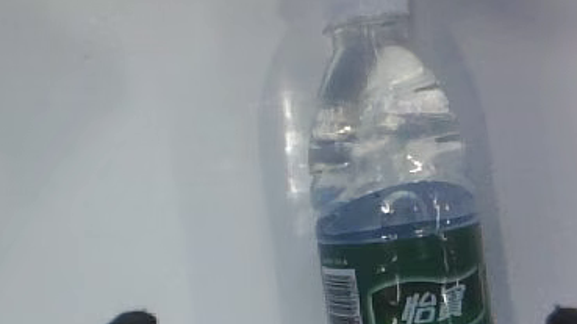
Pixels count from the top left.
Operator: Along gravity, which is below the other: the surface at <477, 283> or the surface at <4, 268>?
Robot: the surface at <4, 268>
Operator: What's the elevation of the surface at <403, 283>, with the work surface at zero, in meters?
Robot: 0.057 m
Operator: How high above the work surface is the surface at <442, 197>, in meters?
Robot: 0.048 m
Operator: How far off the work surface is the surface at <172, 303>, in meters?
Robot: 0.000 m
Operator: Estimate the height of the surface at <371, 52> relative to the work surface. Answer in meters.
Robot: 0.035 m
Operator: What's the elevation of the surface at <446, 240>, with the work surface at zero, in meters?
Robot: 0.054 m
